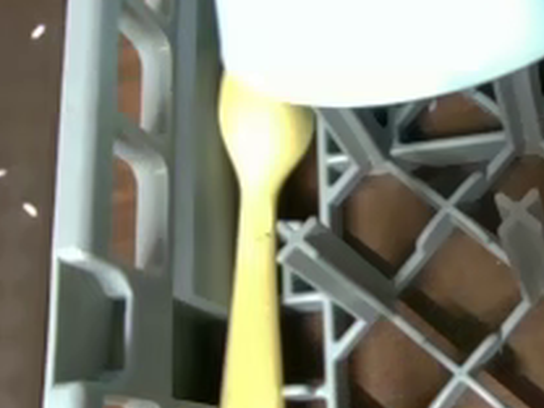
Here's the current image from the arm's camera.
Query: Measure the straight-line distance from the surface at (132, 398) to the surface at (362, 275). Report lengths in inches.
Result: 2.7
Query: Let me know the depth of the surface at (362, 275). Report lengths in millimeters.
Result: 242
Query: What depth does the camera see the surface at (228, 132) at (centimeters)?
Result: 28.4
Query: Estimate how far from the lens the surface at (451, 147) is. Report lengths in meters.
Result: 0.278
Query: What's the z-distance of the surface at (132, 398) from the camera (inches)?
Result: 8.8
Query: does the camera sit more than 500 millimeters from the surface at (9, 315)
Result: no
